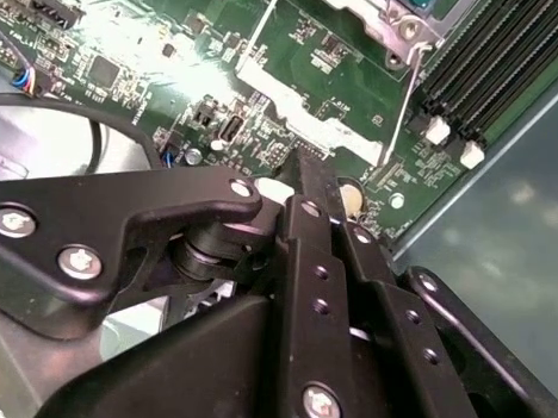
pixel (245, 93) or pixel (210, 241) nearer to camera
Pixel (210, 241)
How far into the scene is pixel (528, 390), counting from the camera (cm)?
10.0cm
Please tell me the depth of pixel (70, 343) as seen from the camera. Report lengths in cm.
7.1cm
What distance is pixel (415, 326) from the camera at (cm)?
9.5cm
